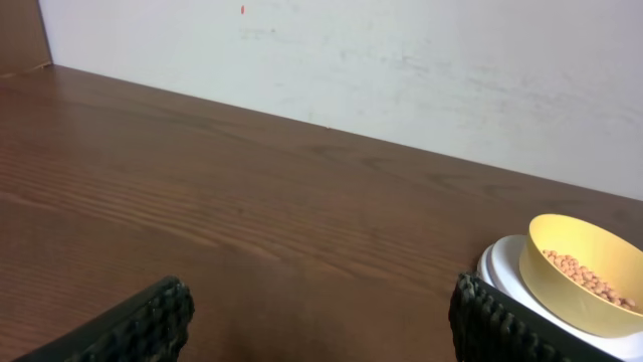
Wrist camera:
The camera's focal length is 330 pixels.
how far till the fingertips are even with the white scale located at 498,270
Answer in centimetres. The white scale located at 498,270 is 18 cm ahead.
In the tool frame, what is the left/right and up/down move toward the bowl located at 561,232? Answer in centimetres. It's 25 cm right and 12 cm down in the gripper's frame.
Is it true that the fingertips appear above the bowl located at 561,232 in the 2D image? No.
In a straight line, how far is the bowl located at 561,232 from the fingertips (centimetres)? My estimate: 35 cm.
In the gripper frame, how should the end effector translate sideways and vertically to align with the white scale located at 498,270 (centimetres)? It's 17 cm right and 15 cm down.
